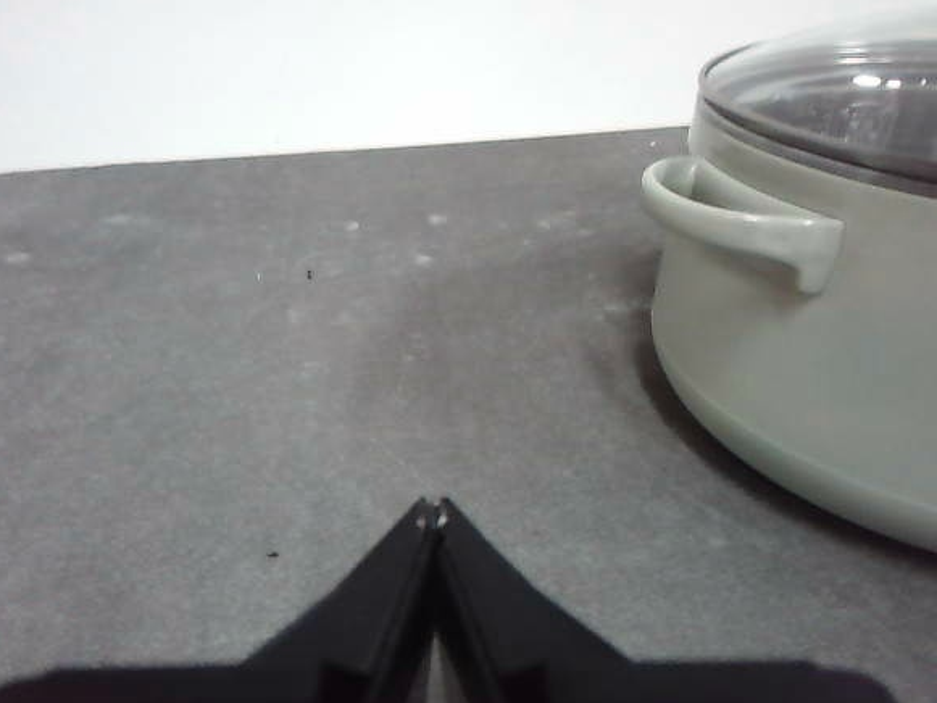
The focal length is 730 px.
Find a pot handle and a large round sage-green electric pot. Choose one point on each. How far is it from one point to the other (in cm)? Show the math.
Pot handle: pixel (802, 236), depth ≈ 21.8 cm
Large round sage-green electric pot: pixel (795, 316), depth ≈ 23.9 cm
Difference across the image ≈ 2.4 cm
Depth difference = 23.9 − 21.8 = 2.1 cm
Total distance = √(difference across the image² + depth difference²) = √(2.4² + 2.1²) = 3.2 cm
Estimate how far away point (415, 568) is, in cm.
10.3
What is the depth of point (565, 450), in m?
0.324
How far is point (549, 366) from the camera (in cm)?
38.1
